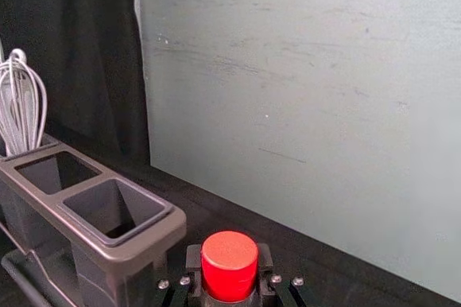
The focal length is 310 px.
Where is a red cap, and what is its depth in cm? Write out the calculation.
Position in the image: (228, 251)
Opposite edges: (229, 231), (229, 301)
Span in pixels = 301 - 231 = 70 px
Physical span ~ 3.1 cm
Distance = focal length * physical span / span in pixels = 310 * 3.1 / 70 = 13.7 cm
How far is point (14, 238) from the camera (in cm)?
29.5
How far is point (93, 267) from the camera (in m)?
0.207
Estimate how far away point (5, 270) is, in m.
0.357
